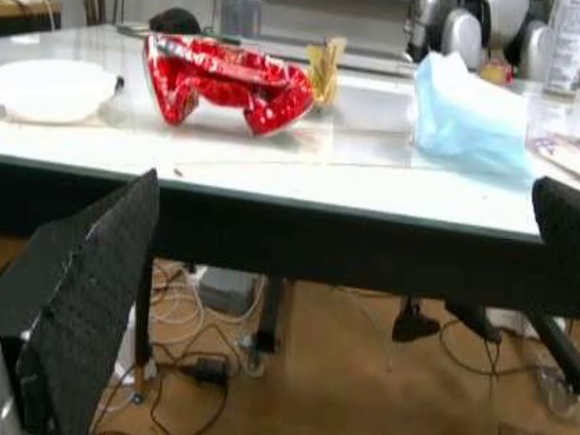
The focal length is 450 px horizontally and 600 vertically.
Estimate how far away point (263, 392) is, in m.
1.31
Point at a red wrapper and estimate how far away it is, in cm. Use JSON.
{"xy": [224, 82], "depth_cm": 33.1}
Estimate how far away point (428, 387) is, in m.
1.42
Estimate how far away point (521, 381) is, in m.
1.50
